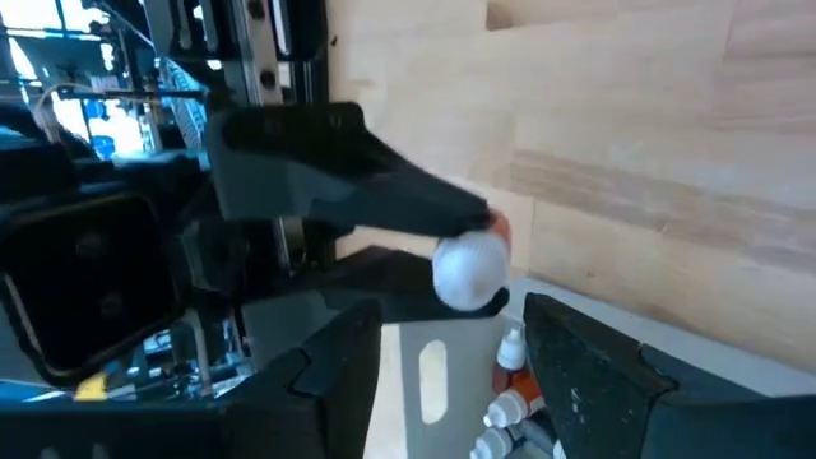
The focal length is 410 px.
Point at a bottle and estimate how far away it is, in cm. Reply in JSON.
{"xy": [511, 367], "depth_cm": 24.6}
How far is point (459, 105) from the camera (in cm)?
27.6
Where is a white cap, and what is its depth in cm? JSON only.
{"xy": [472, 255], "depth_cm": 8.9}
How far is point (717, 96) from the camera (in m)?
0.154
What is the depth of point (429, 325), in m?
0.238
